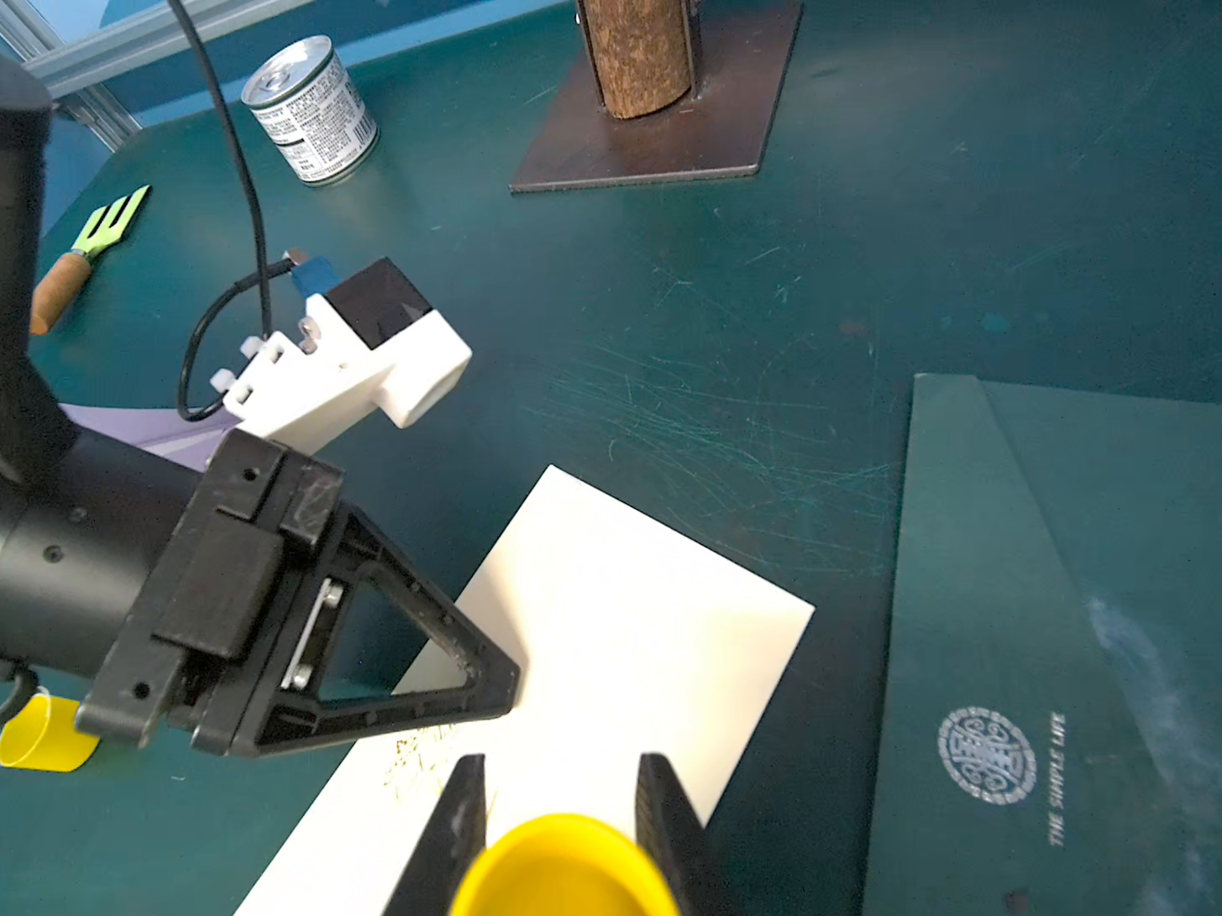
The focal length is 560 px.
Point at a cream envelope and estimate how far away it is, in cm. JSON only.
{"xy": [611, 629], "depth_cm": 19.9}
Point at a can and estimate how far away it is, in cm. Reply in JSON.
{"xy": [311, 108], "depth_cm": 40.4}
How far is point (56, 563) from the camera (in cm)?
13.0
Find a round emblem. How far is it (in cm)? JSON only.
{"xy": [987, 755], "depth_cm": 15.0}
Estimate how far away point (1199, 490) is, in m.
0.16
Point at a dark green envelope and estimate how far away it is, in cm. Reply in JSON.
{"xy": [1099, 540], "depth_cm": 16.5}
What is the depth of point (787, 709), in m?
0.17
